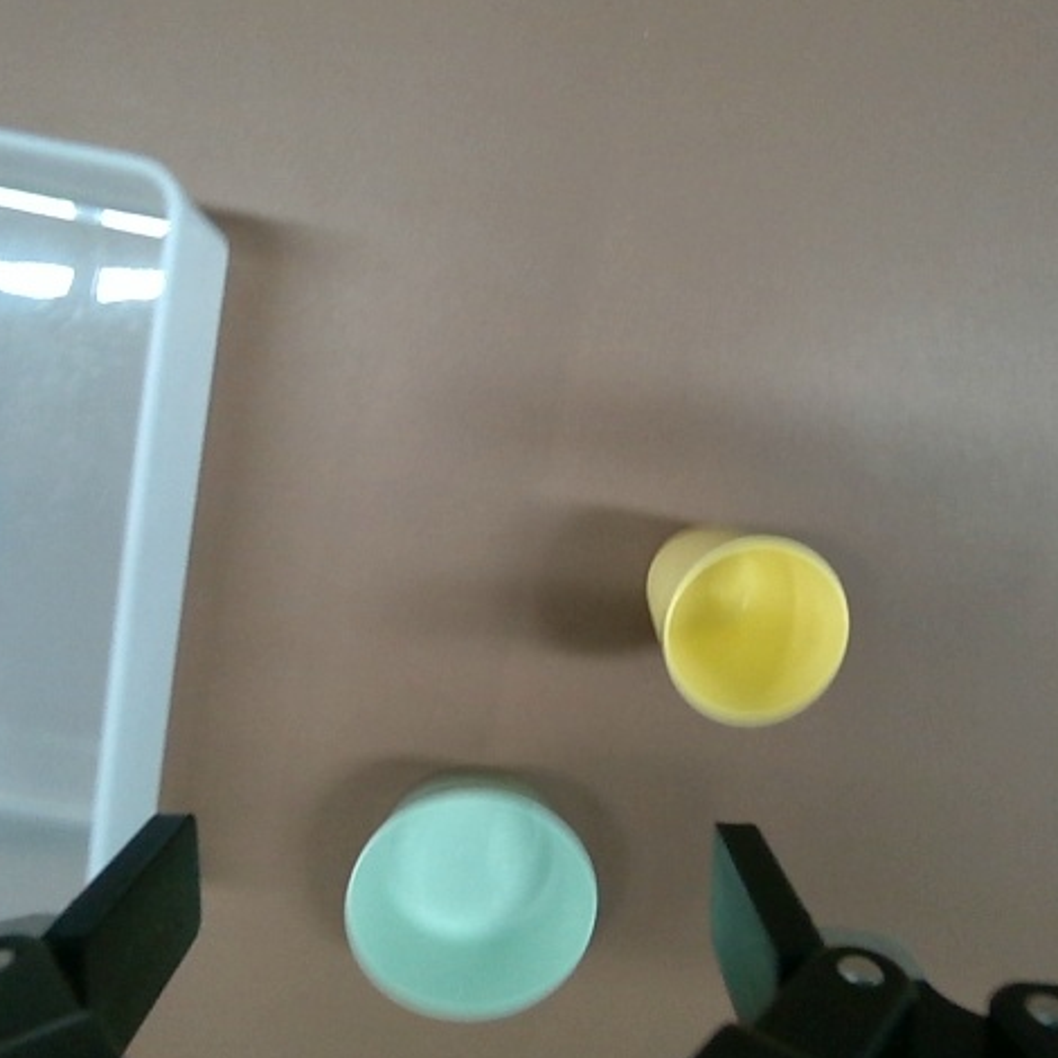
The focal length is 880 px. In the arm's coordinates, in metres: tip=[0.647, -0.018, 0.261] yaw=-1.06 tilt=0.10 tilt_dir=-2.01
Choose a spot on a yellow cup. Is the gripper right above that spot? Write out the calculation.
Yellow cup: pixel (746, 608)
Where the gripper would land: (458, 580)
Gap right in the image ≈ 0.136 m
Gap up in the image ≈ -0.014 m
Image right, in the arm's axes = (cos(yaw), sin(yaw)) = (cos(-1.06), sin(-1.06)) = (0.489, -0.872)
Image up, in the arm's axes = (-sin(yaw), cos(yaw)) = (0.872, 0.489)
Move = gap right · image right + gap up · image up = 0.136 · (0.489, -0.872) + (-0.014) · (0.872, 0.489) = (0.054, -0.125) m
New position = tip + move = (0.647, -0.018) + (0.054, -0.125) = (0.701, -0.143) m
Distance to move = √(0.054² + (-0.125)²) = 0.136 m
Lined up (within 0.02 m)? 0.136 ≥ 0.02, so no
